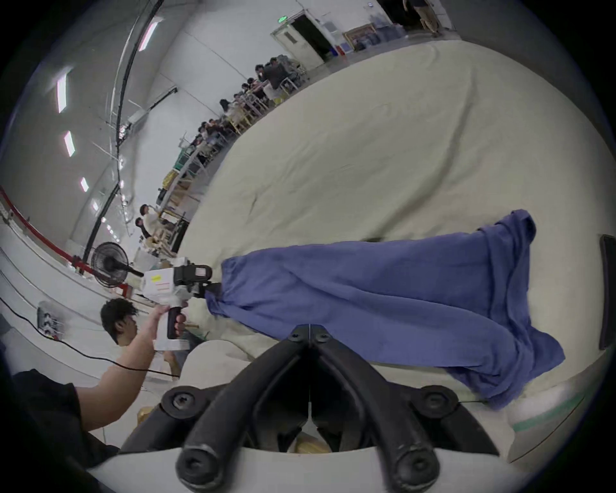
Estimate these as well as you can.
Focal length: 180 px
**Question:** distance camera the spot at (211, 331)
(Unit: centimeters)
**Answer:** 39.3 cm

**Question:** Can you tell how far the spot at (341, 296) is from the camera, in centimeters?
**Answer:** 22.5 cm

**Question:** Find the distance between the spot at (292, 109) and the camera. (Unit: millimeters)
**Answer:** 803 mm

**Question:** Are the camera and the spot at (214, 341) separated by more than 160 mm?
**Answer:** yes

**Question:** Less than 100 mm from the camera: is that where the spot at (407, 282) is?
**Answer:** no

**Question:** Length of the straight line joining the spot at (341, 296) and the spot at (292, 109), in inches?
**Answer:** 39.3 in

